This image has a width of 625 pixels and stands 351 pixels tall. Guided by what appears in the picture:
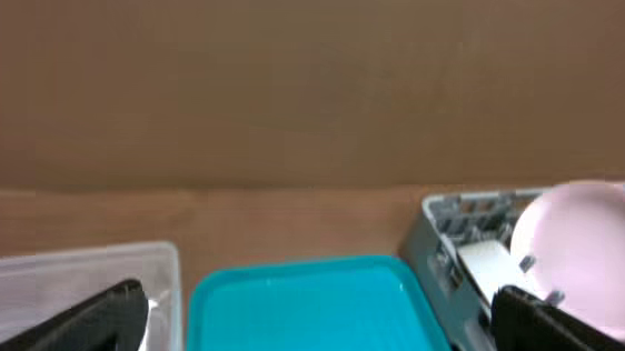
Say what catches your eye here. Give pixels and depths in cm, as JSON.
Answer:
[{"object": "tub", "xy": [65, 277], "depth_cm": 39.0}, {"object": "plate", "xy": [593, 253], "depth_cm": 43.1}, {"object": "teal tray", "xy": [309, 316], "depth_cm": 46.1}]

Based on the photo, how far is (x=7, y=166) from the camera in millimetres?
557

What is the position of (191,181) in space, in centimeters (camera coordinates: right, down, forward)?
(-20.5, 1.0, 62.0)

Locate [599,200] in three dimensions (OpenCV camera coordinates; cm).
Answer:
(35.1, 3.0, 42.6)

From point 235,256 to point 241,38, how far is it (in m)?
0.30

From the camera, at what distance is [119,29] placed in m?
0.45

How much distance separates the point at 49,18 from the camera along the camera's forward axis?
17.00 inches

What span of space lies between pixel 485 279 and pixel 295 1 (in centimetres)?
39.8

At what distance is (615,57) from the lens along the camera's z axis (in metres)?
0.56

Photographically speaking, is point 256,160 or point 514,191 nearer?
point 514,191

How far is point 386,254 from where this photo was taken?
1.814 ft

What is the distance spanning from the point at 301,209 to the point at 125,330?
52.4 centimetres

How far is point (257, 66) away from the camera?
50.1cm

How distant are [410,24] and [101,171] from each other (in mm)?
523

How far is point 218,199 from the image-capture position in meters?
0.60

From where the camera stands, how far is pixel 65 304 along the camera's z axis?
42.0 cm

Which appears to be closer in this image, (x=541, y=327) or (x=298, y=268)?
(x=541, y=327)

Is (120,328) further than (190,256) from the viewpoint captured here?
No
